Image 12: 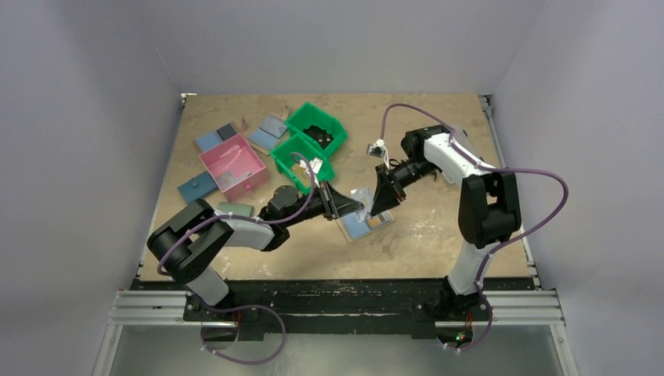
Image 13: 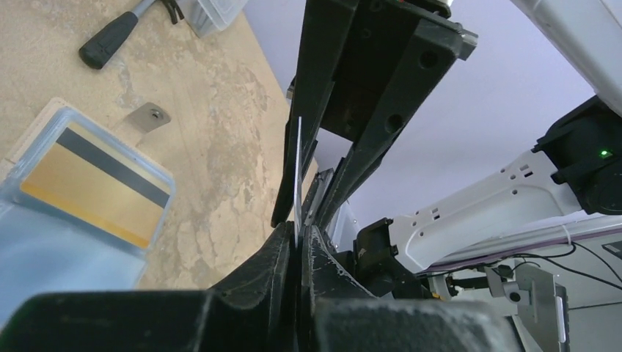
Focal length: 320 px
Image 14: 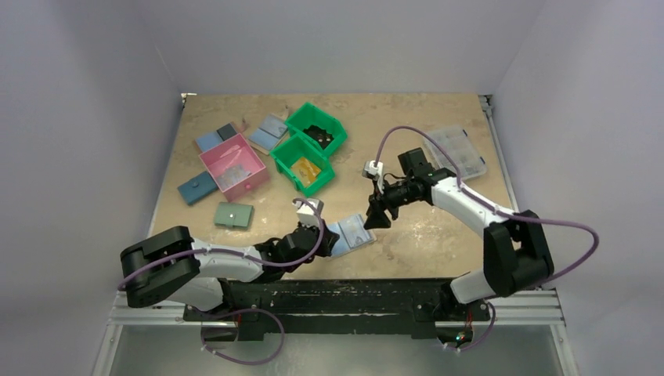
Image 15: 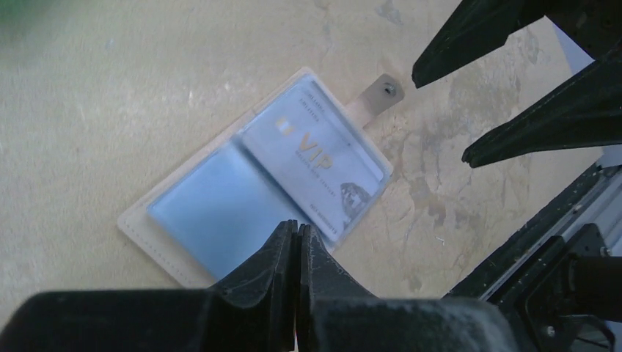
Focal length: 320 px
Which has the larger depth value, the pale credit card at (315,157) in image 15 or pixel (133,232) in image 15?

the pale credit card at (315,157) in image 15

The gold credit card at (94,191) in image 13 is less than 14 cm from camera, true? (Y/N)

N

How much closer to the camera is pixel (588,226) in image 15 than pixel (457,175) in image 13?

28.4 cm

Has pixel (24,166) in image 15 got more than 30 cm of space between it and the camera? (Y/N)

N

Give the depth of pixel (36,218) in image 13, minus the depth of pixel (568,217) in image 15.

-20.2 cm

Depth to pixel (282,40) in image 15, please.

22.7 cm

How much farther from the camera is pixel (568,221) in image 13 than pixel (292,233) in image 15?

53.0 cm

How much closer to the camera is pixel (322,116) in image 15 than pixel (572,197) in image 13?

9.1 cm

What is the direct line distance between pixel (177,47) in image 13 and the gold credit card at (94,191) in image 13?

22.3 cm

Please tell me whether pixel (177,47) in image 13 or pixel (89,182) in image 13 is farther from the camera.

pixel (177,47) in image 13

